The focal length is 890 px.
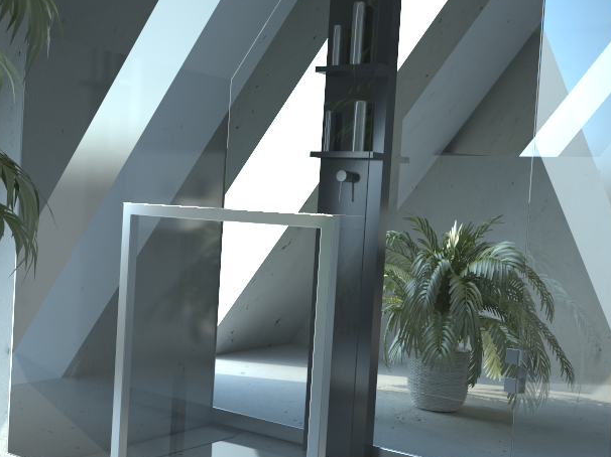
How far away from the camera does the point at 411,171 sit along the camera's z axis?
3.08 metres

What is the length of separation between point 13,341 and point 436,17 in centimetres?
173

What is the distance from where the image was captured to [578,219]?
2382 mm

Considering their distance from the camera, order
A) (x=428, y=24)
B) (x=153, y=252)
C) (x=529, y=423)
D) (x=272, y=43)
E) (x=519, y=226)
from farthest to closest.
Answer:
(x=428, y=24), (x=519, y=226), (x=529, y=423), (x=153, y=252), (x=272, y=43)

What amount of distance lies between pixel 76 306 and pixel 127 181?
1.34 ft

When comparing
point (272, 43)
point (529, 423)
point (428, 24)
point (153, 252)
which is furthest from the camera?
point (428, 24)

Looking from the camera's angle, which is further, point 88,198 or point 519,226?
point 519,226

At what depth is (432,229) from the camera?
303cm

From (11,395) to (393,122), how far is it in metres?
1.55

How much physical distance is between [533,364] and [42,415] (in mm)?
1467

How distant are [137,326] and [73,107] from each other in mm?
676

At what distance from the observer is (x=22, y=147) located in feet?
8.80

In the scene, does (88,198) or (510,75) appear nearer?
(88,198)

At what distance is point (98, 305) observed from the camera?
2.49 meters

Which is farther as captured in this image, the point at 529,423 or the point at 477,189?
the point at 477,189

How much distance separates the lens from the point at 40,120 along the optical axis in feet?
8.65

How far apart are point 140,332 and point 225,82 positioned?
2.34 feet

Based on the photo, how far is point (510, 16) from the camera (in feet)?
9.50

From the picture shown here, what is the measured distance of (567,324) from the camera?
241 centimetres

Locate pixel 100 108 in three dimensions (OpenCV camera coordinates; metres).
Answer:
(-0.58, -0.34, 2.50)

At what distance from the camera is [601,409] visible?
213cm

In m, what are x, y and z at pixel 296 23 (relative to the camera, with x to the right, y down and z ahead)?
(-0.02, -0.48, 2.13)

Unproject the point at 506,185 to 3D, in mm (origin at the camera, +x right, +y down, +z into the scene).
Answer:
(633, -135, 2893)
